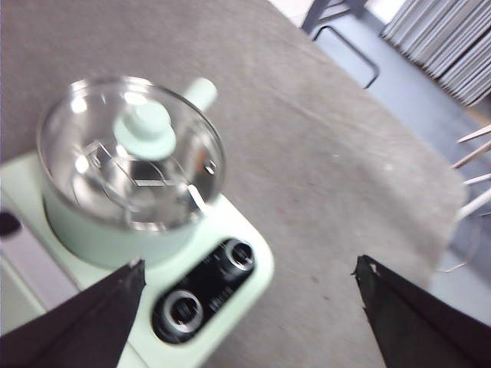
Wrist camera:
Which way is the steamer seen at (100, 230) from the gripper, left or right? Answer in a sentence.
In the photo, the steamer seen at (100, 230) is found to the left of the gripper.
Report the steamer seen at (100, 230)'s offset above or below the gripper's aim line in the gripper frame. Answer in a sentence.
The TCP, moving up or down in the gripper's own frame to center on the steamer seen at (100, 230), needs to go 55 millimetres down.
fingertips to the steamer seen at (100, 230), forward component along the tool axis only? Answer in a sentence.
Projected onto the approach axis, the distance from the fingertips to the steamer seen at (100, 230) comes to 132 millimetres.
